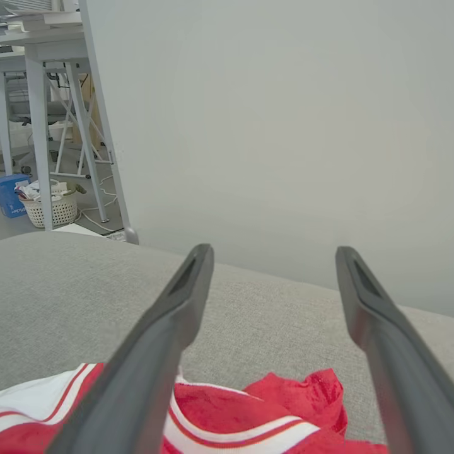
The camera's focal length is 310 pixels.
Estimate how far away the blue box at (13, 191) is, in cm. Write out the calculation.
True size ~ 21.1 cm
Opposite edges: (10, 175), (18, 215)
Size in the image = sqrt((18 - 10)**2 + (215 - 175)**2) = 41 px
Depth = focal length * true size / size in the image = 310 * 21.1 / 41 = 159.5 cm
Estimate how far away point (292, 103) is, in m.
0.536
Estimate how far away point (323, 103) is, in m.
0.513
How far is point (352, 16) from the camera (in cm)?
44.8
